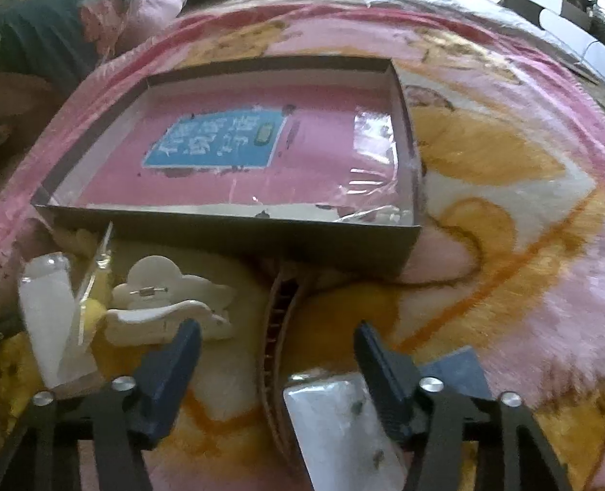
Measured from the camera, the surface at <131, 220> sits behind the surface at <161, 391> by 8.8 centimetres.
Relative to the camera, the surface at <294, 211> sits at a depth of 18.6 centimetres.
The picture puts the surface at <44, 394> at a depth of 5.4 centimetres.
